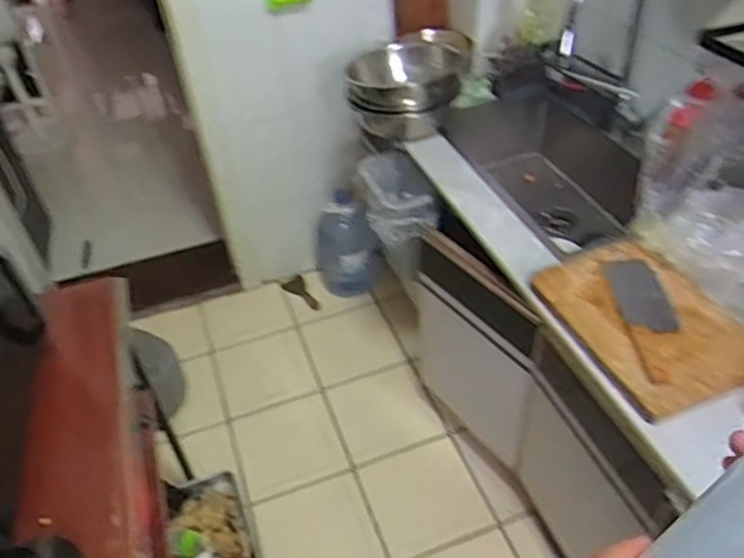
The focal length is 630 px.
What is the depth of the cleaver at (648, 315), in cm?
108.2
